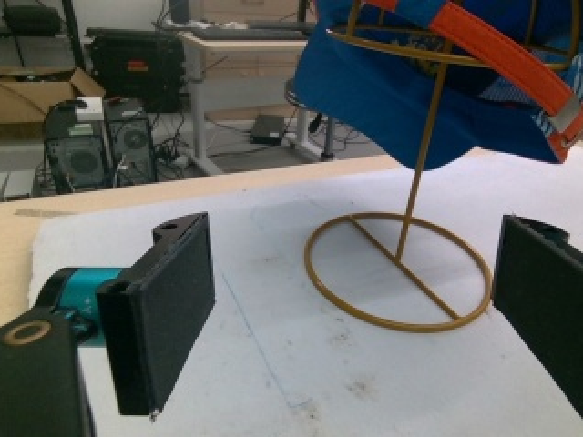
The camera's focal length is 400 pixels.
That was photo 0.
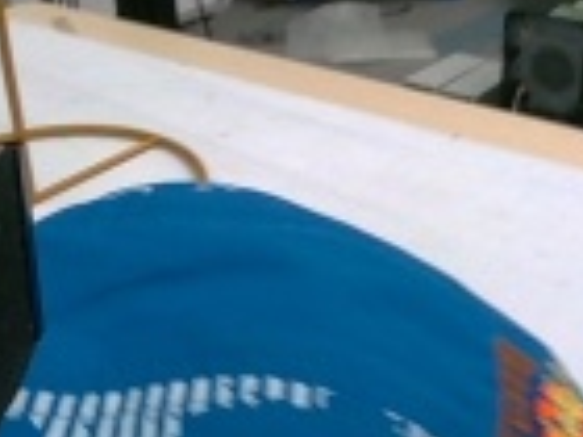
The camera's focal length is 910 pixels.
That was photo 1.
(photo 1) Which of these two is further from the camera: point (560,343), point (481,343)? point (560,343)
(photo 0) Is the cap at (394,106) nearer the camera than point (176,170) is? yes
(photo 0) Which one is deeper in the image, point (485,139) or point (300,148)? point (300,148)
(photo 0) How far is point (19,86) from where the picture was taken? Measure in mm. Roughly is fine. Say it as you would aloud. two thousand one hundred seventeen millimetres
